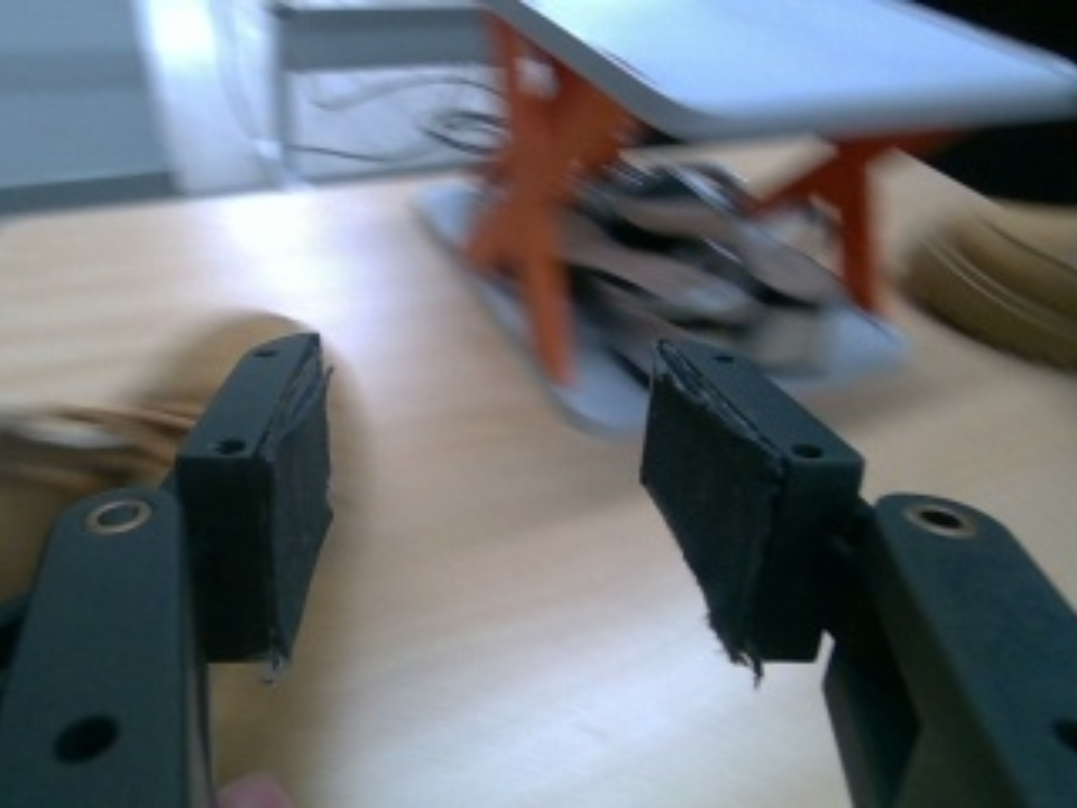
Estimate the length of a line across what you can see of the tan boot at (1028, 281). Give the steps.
Real size ≈ 9.5 cm
Endpoints: (1028, 207), (1028, 355)
Apparent size = 355 − 207 = 148 px
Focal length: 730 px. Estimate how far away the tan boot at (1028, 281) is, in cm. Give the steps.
Depth = focal length × real size ÷ apparent size = 730 × 9.5 ÷ 148 = 46.9 cm
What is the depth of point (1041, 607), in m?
0.059
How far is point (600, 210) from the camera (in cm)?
49.7
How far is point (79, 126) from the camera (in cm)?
156.6
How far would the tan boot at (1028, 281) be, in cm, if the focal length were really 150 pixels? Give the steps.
Depth = focal length × real size ÷ apparent size = 150 × 9.5 ÷ 148 = 9.6 cm
